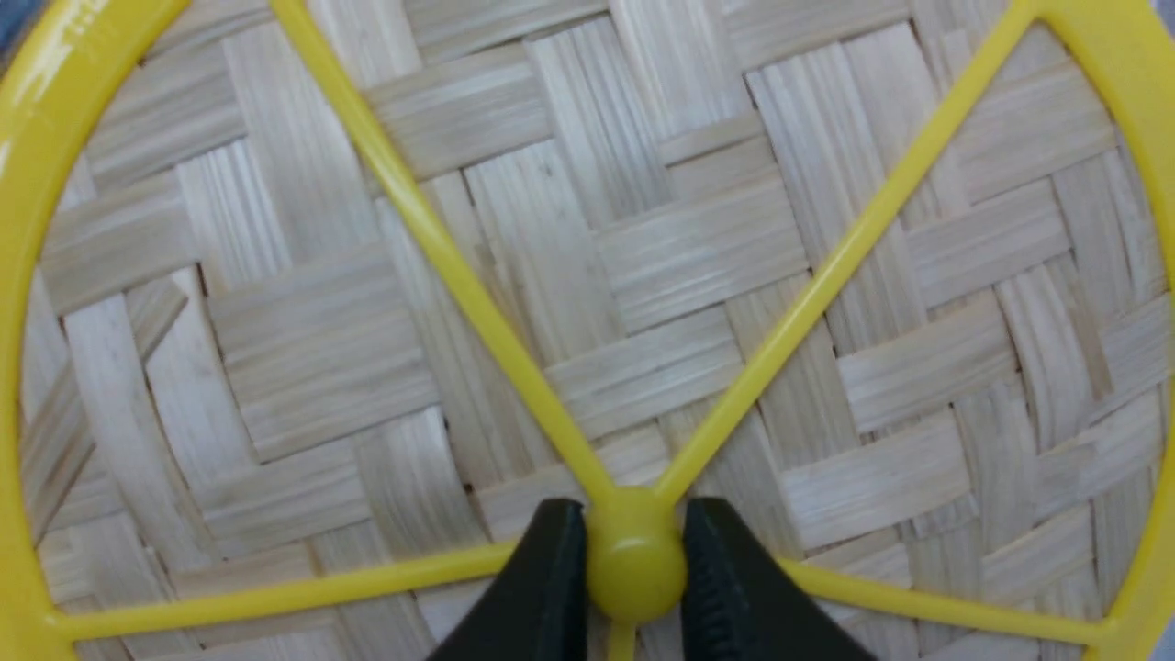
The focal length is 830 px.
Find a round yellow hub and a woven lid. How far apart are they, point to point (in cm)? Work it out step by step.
Round yellow hub: at (634, 535), depth ≈ 10.8 cm
Woven lid: at (283, 434), depth ≈ 11.3 cm
Offset in the image plane ≈ 4.9 cm
Depth offset = 11.3 − 10.8 = 0.5 cm
Straight-line distance = √(offset in the image plane² + depth offset²) = √(4.9² + 0.5²) = 4.9 cm
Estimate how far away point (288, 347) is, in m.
0.11
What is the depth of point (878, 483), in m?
0.12
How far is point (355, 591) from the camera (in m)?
0.12
